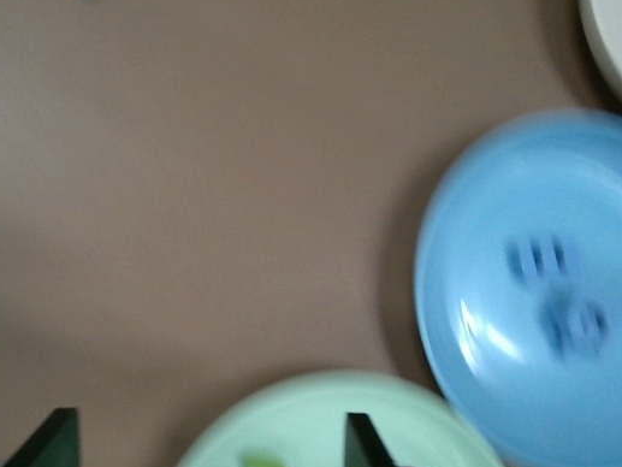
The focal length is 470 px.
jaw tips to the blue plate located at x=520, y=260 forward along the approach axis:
4.7 inches
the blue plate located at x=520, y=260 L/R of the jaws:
Right
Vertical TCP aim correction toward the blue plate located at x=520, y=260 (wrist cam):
Up
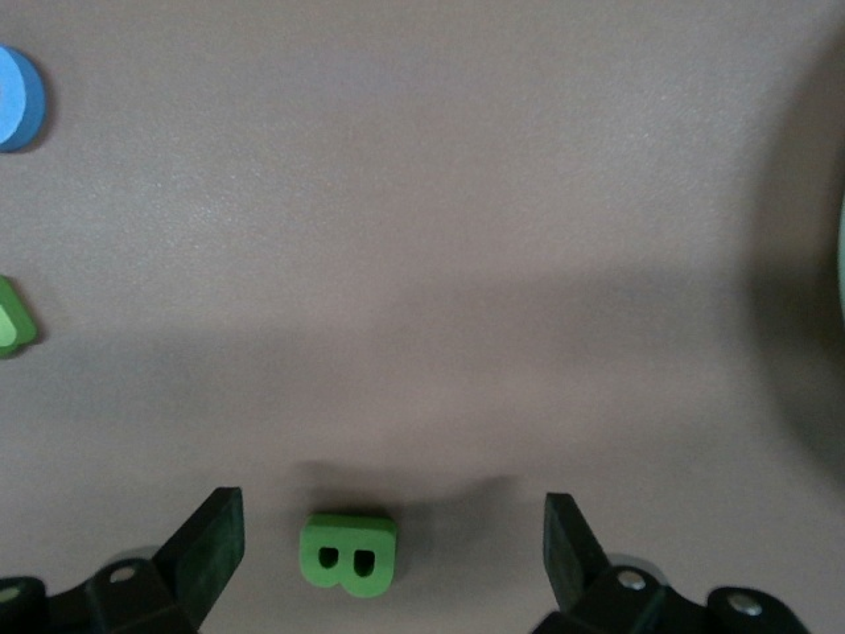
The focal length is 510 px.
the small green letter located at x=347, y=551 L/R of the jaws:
Left
